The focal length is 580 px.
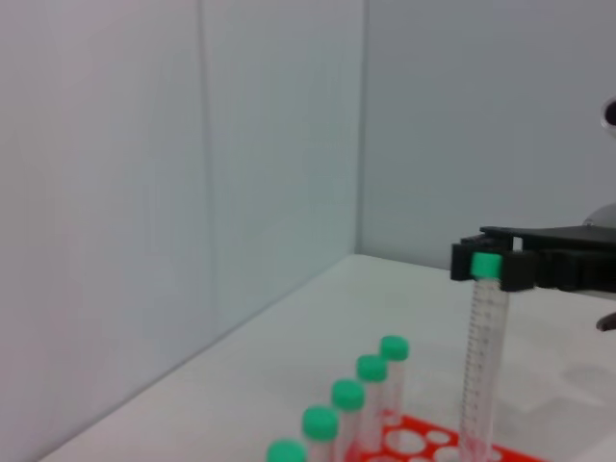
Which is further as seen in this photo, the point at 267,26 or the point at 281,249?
the point at 281,249

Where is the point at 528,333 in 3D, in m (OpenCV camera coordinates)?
(0.264, 0.117, 0.688)

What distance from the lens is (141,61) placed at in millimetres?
469

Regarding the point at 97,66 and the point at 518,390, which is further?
the point at 518,390

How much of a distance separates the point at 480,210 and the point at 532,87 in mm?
175

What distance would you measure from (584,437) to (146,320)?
396 mm

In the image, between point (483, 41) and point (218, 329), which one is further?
point (483, 41)

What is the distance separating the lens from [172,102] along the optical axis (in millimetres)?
507

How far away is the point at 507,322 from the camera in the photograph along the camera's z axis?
0.711m

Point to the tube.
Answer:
(482,365)

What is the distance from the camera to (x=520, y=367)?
615 mm

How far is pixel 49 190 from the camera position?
41.7 cm

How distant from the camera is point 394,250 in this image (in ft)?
2.945

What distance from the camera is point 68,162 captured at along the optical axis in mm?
426

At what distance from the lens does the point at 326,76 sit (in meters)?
0.737

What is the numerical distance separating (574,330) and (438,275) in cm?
19.8

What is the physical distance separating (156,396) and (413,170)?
487 mm

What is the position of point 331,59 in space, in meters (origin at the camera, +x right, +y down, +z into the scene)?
(0.038, -0.219, 0.739)

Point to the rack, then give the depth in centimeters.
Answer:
(423,445), 40.7 centimeters
